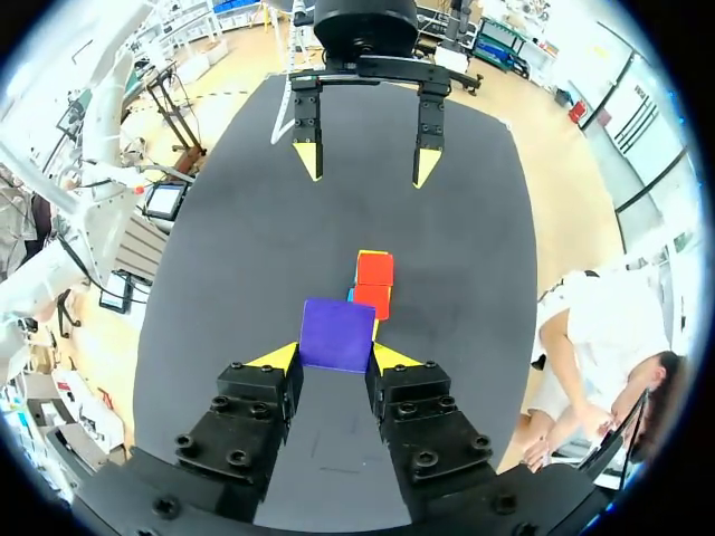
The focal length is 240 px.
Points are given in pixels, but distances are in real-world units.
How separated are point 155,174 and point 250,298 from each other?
5.719ft

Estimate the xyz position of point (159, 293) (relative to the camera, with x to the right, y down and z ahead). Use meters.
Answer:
(-0.314, 0.057, 0.314)

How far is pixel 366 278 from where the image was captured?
20.9 cm

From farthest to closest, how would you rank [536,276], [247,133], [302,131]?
[247,133], [536,276], [302,131]

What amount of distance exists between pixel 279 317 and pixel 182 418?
25.7 cm

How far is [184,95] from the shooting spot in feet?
5.265

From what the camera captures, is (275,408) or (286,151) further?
(286,151)

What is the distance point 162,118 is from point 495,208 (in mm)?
2731

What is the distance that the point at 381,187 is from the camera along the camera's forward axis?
1.229 ft

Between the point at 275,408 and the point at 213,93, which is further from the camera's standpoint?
the point at 213,93

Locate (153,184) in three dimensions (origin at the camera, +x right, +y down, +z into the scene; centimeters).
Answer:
(-93.5, -37.3, 85.3)

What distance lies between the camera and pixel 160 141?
4.656ft

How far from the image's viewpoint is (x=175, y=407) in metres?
0.258

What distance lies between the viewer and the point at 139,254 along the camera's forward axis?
50.8 centimetres

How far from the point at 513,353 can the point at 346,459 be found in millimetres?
310

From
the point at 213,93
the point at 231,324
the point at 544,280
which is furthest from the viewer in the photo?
the point at 213,93

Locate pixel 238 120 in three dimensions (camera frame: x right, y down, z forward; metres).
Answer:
(-0.233, -0.315, 0.427)

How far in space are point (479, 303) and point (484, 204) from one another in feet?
0.601

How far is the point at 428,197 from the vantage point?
372 millimetres

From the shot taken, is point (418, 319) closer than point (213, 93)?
Yes

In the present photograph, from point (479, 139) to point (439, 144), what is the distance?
39.5cm

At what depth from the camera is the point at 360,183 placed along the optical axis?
0.376 m

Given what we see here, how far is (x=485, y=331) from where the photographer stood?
30.6cm
